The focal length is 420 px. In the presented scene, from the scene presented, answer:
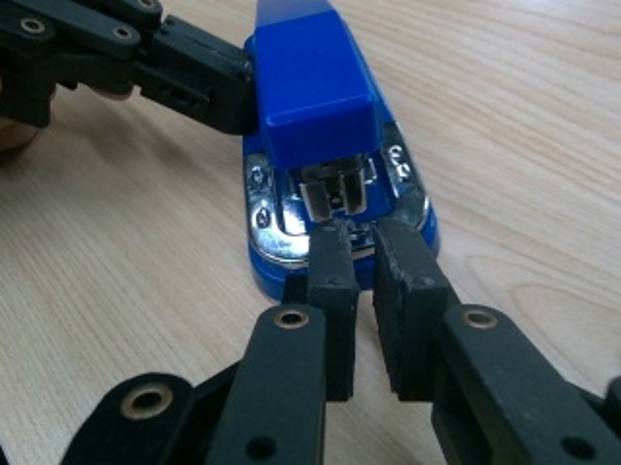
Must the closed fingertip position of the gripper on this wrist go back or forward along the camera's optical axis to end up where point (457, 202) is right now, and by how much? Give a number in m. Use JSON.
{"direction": "forward", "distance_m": 0.025}

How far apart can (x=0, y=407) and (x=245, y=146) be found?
0.107m

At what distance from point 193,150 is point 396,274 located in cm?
12.3

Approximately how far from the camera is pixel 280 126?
0.267 feet

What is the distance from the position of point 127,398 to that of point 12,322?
11.1 cm

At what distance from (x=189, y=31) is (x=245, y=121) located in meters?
0.032

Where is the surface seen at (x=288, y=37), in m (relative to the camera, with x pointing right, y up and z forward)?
(-0.005, 0.042, 0.091)

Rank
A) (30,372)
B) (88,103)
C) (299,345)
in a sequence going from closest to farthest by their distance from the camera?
(299,345) < (30,372) < (88,103)

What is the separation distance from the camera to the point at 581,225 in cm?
12.4

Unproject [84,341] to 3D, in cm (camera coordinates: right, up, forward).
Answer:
(-6.9, -3.4, 13.1)

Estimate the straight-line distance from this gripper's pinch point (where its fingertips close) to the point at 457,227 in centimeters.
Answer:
3.9

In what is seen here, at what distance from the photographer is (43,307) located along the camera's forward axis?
0.141 meters

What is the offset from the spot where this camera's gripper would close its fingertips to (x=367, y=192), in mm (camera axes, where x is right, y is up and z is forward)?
(4, 18, 15)

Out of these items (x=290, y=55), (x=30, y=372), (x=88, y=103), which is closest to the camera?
(x=290, y=55)

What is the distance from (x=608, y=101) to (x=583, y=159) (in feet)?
0.107

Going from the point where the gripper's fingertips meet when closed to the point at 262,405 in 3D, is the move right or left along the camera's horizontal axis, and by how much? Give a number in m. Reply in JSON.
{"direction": "left", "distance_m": 0.019}

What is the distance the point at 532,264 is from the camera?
0.392 ft

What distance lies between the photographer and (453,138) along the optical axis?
0.152m

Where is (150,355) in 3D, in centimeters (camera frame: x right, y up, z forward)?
(-4.7, -3.6, 12.5)

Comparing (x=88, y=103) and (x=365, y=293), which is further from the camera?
(x=88, y=103)

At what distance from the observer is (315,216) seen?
105mm

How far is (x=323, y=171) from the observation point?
10.3cm

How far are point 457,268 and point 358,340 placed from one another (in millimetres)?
36

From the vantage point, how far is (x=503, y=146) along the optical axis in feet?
0.481

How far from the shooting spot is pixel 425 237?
11.7 cm

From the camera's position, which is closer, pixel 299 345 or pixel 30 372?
pixel 299 345
